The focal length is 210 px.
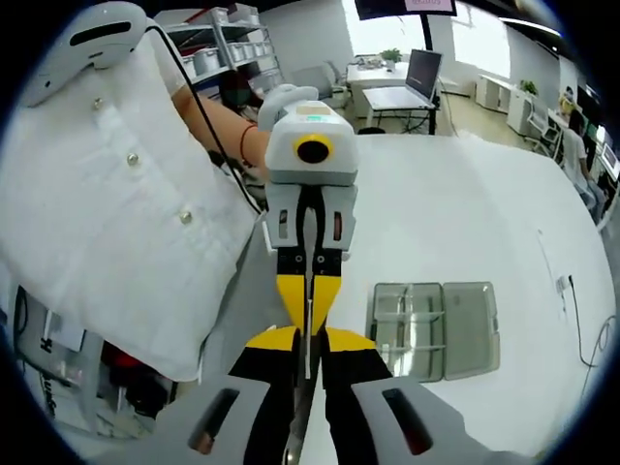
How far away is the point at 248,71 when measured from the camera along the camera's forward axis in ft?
7.32

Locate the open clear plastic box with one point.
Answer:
(431, 330)

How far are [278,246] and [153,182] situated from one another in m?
0.15

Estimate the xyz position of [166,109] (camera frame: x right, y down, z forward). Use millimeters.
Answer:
(-173, -151, 163)

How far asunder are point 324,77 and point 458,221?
272.4 cm

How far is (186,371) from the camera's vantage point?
0.584 ft

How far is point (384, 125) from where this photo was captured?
7.601 ft

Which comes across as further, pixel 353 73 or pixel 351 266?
pixel 353 73

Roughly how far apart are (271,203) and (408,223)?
36.1 centimetres

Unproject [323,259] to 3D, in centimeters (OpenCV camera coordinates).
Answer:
(1.0, 1.8, 16.0)

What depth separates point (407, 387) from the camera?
50 mm

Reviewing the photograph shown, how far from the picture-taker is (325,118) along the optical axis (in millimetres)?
128

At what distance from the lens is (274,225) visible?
0.546ft

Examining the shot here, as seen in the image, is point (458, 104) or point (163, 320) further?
point (458, 104)

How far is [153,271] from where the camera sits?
152 mm

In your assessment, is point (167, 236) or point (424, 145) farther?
point (424, 145)

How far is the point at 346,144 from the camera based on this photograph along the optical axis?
0.14 m

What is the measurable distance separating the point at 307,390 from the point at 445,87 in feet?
17.91
